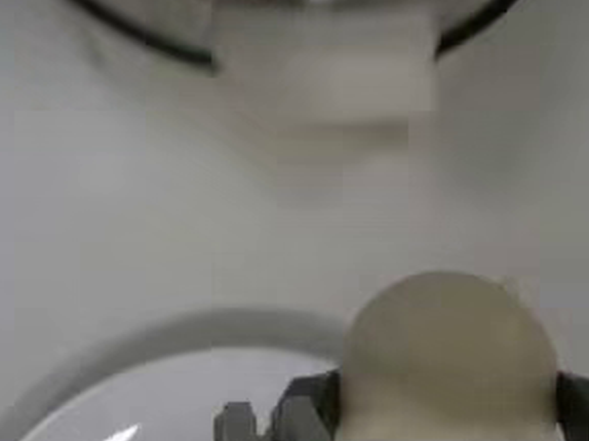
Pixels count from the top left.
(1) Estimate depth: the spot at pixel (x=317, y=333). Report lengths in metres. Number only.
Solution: 0.42
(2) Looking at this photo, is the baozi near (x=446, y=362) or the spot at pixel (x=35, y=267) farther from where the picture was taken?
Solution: spot at pixel (x=35, y=267)
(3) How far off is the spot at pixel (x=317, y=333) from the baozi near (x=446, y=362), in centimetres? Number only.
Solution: 22
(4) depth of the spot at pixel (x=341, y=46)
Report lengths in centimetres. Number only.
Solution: 24
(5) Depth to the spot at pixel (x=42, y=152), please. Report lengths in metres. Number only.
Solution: 0.45
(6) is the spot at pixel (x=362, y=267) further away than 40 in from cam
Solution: No
